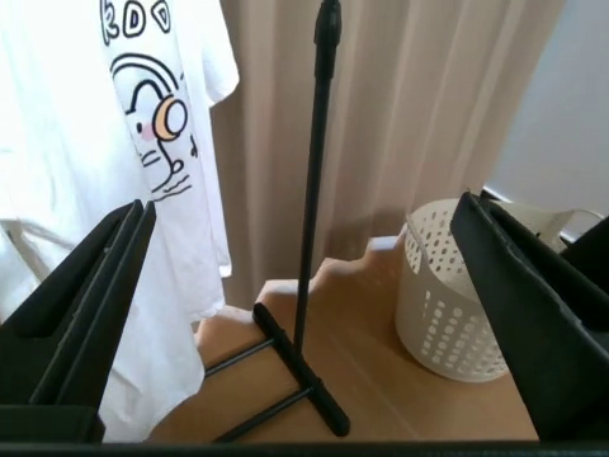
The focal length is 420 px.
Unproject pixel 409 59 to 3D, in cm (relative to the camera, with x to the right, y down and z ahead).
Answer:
(23.3, -38.0, 94.6)

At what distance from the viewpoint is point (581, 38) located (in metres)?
1.179

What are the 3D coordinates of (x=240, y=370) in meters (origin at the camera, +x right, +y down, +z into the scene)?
(-0.164, 0.359, 1.041)

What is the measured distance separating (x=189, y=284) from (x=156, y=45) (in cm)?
39.0

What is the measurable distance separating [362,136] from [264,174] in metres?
0.266

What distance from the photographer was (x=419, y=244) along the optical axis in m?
0.859

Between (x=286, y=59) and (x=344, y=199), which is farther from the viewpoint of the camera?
(x=344, y=199)

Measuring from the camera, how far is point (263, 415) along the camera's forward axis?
94.4 cm

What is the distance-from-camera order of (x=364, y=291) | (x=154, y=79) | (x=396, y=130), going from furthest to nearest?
(x=364, y=291) > (x=396, y=130) > (x=154, y=79)

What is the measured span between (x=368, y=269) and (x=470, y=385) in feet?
1.464

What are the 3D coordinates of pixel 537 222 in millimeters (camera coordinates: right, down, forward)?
(586, -14, 1090)

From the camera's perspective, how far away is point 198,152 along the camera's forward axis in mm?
585

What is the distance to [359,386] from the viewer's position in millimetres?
1039

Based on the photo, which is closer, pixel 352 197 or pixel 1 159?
pixel 1 159

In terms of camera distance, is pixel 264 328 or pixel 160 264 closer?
pixel 160 264

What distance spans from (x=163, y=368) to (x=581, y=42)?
4.379 ft

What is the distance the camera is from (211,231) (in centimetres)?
68.1

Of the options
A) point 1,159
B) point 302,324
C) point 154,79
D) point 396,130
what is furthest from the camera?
point 396,130

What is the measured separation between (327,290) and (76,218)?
1015 mm

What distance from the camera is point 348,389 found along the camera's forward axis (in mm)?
1030

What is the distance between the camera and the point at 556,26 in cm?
121.1

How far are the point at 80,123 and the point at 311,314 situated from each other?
3.119ft

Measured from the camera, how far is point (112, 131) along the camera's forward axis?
0.371 metres
